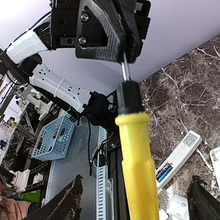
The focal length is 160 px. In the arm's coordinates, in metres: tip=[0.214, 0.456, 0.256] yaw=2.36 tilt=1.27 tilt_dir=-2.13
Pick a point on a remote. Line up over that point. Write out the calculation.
Remote: at (177, 158)
Where the gripper would land: (207, 208)
Error right in the image ≈ -0.041 m
Error up in the image ≈ 0.119 m
Image right, in the arm's axes = (cos(yaw), sin(yaw)) = (cos(2.36), sin(2.36)) = (-0.710, 0.704)
Image up, in the arm's axes = (-sin(yaw), cos(yaw)) = (-0.704, -0.710)
Move = error right · image right + error up · image up = -0.041 · (-0.710, 0.704) + 0.119 · (-0.704, -0.710) = (-0.055, -0.113) m
Goal = tip + move = (0.214, 0.456) + (-0.055, -0.113) = (0.159, 0.343) m
Length of the move = √((-0.055)² + (-0.113)²) = 0.126 m
Already lined up (within 0.02 m)? 0.126 ≥ 0.02, so no
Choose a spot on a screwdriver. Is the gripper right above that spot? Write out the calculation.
Screwdriver: at (134, 156)
Where the gripper would land: (207, 208)
Error right in the image ≈ 0.017 m, ignoring height (the point only appears left of the landing spot because of the viewpoint)
Error up in the image ≈ 0.010 m
Image right, in the arm's axes = (cos(yaw), sin(yaw)) = (cos(2.36), sin(2.36)) = (-0.710, 0.704)
Image up, in the arm's axes = (-sin(yaw), cos(yaw)) = (-0.704, -0.710)
Move = error right · image right + error up · image up = 0.017 · (-0.710, 0.704) + 0.010 · (-0.704, -0.710) = (-0.019, 0.005) m
Goal = tip + move = (0.214, 0.456) + (-0.019, 0.005) = (0.195, 0.461) m
Length of the move = √((-0.019)² + 0.005²) = 0.01965 m
Lined up (within 0.02 m)? 0.01965 < 0.02, so yes
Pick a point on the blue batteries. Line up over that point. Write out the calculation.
Blue batteries: at (164, 173)
Where the gripper would land: (207, 208)
Error right in the image ≈ -0.077 m
Error up in the image ≈ 0.092 m
Image right, in the arm's axes = (cos(yaw), sin(yaw)) = (cos(2.36), sin(2.36)) = (-0.710, 0.704)
Image up, in the arm's axes = (-sin(yaw), cos(yaw)) = (-0.704, -0.710)
Move = error right · image right + error up · image up = -0.077 · (-0.710, 0.704) + 0.092 · (-0.704, -0.710) = (-0.010, -0.120) m
Goal = tip + move = (0.214, 0.456) + (-0.010, -0.120) = (0.204, 0.336) m
Length of the move = √((-0.010)² + (-0.120)²) = 0.120 m
Already lined up (within 0.02 m)? 0.120 ≥ 0.02, so no
